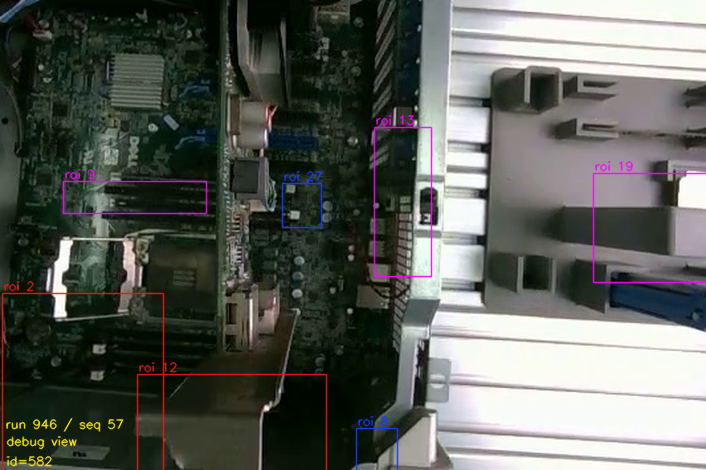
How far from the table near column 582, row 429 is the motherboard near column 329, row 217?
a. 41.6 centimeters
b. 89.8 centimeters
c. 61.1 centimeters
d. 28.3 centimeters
d

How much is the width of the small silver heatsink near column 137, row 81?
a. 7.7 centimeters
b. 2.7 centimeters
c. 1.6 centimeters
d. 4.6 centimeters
d

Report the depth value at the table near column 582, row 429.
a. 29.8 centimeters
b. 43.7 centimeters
b

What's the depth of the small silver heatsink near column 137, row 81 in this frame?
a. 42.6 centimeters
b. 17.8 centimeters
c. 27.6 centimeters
a

